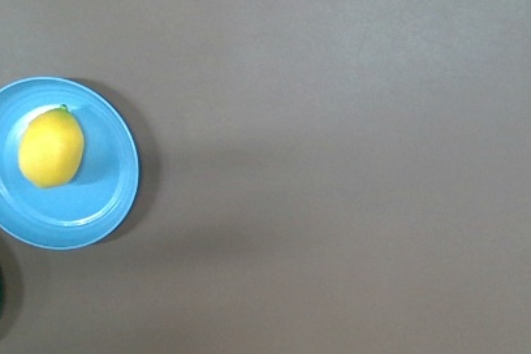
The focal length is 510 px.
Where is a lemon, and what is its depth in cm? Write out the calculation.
Location: (50, 152)
Opposite edges: (35, 118), (67, 182)
Apparent size = √((67 - 35)² + (182 - 118)²) = 72 px
Actual size ≈ 7.6 cm
Distance = focal length · actual size / apparent size = 510 · 7.6 / 72 = 53.8 cm
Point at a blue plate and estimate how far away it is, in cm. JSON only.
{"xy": [73, 215], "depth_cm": 59.8}
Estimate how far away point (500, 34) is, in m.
0.55
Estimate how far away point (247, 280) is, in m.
0.62
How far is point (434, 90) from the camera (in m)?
0.56
